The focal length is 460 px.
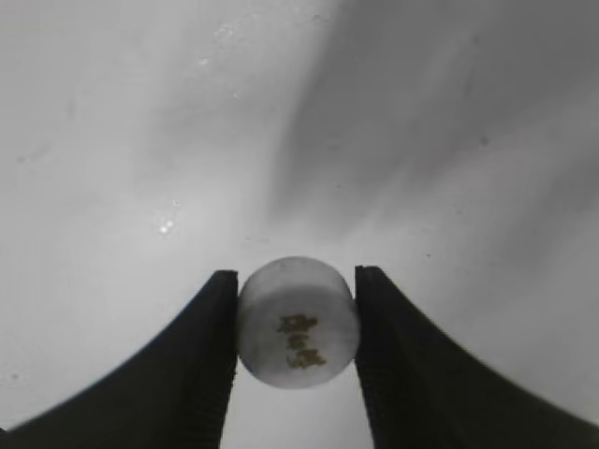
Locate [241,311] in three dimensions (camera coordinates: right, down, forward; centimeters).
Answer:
(-1.4, 2.4, 10.4)

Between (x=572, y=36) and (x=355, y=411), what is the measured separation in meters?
0.152

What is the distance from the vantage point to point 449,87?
130 millimetres

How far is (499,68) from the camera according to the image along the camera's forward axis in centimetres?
12.7

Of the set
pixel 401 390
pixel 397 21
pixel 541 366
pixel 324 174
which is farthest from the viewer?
pixel 541 366

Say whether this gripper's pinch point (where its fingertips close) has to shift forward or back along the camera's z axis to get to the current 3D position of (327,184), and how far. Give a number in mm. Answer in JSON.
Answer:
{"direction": "forward", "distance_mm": 24}

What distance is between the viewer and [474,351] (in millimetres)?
171

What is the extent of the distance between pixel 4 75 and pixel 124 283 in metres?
0.077

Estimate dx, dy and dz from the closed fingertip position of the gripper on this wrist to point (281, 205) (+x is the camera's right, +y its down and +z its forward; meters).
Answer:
(-0.006, -0.026, 0.028)

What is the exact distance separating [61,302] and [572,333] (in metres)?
0.186

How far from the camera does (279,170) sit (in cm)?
14.4

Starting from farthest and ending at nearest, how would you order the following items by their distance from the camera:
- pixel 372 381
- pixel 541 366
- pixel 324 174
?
pixel 541 366, pixel 324 174, pixel 372 381

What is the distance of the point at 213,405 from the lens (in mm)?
92

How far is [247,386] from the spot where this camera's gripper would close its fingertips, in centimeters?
8.3

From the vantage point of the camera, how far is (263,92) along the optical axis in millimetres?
134

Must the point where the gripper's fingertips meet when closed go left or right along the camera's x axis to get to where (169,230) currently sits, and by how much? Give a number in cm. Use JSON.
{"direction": "left", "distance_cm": 4.4}

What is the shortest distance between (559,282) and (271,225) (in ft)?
0.322

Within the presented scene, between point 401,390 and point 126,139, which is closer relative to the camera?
point 401,390

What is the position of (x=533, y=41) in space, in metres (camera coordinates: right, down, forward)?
(0.062, -0.044, 0.124)

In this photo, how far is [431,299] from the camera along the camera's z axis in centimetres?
16.2

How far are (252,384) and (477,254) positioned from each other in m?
0.101

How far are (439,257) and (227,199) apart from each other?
0.073 metres

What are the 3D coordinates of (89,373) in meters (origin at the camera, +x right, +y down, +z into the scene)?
(-0.086, 0.068, 0.188)

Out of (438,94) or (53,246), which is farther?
(53,246)

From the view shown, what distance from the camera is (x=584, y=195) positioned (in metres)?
0.142

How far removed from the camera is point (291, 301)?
0.328 feet
